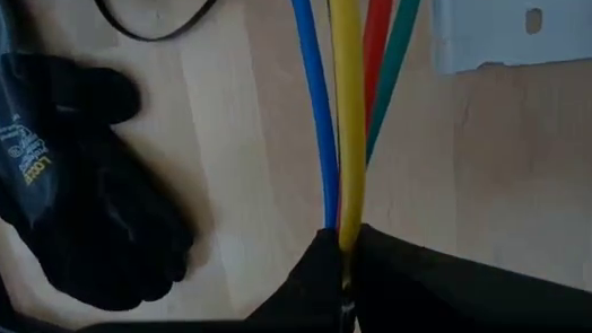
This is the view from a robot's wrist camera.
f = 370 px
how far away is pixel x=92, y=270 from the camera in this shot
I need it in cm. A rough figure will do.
22 centimeters
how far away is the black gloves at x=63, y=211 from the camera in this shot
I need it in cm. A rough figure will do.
22 centimeters
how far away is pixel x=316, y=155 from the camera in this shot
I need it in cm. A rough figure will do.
16 centimeters
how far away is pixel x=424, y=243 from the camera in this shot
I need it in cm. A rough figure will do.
15 centimeters
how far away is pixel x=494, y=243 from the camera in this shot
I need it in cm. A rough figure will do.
14 centimeters
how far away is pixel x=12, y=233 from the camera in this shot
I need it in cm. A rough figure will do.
32 centimeters
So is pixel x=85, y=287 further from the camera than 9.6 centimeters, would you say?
yep
